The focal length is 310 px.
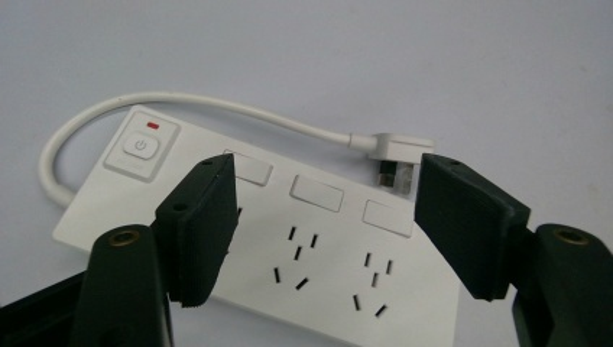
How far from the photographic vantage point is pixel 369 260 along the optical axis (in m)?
0.172

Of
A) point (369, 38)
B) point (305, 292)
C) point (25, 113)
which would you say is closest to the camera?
point (305, 292)

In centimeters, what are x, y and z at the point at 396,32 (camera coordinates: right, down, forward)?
(7.8, -12.0, 26.5)

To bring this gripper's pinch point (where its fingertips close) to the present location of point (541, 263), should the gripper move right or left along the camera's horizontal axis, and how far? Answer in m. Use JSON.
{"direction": "right", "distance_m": 0.038}

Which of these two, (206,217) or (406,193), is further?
(406,193)

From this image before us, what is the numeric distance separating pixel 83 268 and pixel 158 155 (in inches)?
2.96

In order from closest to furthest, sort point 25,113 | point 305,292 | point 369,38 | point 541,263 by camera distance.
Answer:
point 541,263, point 305,292, point 25,113, point 369,38

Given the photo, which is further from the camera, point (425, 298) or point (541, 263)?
point (425, 298)

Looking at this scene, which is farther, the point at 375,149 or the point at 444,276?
the point at 375,149

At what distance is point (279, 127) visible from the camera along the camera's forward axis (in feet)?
0.719

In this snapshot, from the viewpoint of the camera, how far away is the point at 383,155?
19.1cm

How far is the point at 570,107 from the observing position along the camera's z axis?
0.266 meters

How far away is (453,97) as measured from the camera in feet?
0.821

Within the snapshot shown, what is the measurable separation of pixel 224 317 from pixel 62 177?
0.128 m

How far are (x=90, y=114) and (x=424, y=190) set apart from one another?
205 millimetres

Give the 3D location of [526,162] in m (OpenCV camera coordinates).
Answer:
(0.171, -0.008, 0.239)

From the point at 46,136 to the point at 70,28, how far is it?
8.4 centimetres

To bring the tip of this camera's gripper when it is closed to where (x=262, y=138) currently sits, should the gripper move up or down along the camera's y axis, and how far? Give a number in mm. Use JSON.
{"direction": "up", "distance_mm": 31}

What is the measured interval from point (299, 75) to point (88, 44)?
0.493ft

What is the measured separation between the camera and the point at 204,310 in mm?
173

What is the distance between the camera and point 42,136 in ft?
0.636

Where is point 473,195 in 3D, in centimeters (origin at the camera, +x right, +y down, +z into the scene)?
(4.3, 0.6, 7.9)

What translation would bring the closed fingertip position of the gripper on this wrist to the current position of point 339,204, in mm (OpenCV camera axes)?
(9, 11, 68)

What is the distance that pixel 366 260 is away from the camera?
0.563 feet

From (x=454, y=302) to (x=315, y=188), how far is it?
9.8 cm

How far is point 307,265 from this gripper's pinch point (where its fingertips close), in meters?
0.069

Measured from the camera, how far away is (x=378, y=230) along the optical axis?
0.178 metres
